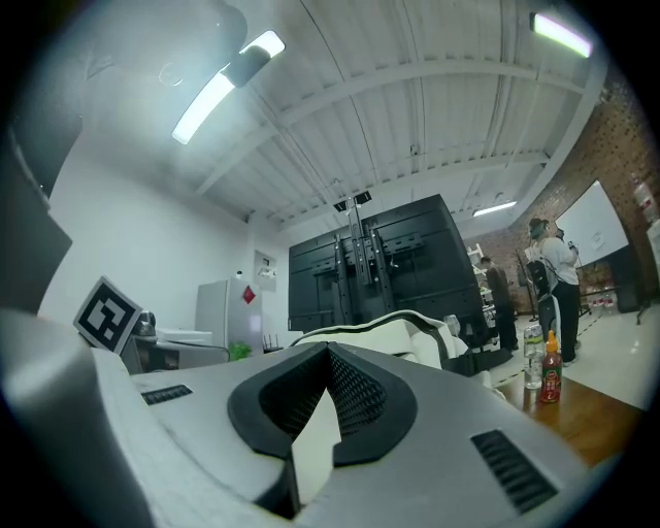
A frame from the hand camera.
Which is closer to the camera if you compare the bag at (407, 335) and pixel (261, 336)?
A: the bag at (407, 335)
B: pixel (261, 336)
A: the bag at (407, 335)
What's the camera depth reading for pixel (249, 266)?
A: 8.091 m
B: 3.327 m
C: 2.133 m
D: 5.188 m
C: 2.133 m
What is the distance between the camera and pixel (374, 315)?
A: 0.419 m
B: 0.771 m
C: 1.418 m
B: 0.771 m
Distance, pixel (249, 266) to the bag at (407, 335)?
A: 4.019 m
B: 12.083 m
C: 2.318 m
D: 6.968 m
C: 2.318 m
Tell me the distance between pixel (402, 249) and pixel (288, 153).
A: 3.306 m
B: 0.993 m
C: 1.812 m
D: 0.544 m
C: 1.812 m
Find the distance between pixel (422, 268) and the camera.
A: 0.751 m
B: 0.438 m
A: 0.751 m
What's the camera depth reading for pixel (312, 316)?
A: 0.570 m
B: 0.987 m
B: 0.987 m
